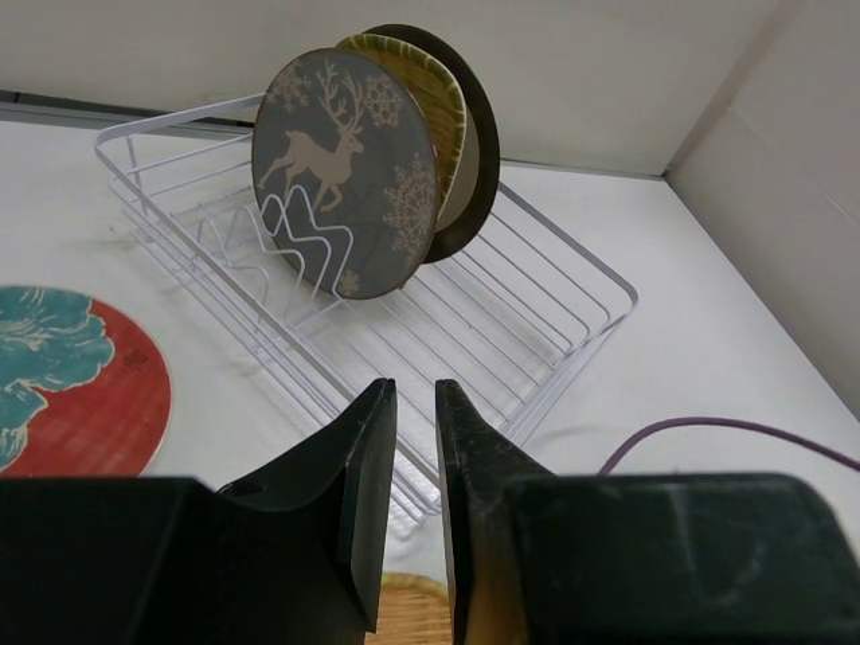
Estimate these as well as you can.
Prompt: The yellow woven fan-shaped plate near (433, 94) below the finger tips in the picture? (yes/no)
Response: no

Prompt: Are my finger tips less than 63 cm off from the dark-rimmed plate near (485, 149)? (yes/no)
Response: yes

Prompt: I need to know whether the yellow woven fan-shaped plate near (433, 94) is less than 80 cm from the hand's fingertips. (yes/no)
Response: yes

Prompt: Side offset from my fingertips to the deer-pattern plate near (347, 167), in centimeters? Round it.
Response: left: 7 cm

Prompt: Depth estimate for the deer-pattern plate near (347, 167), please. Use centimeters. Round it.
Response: 45 cm

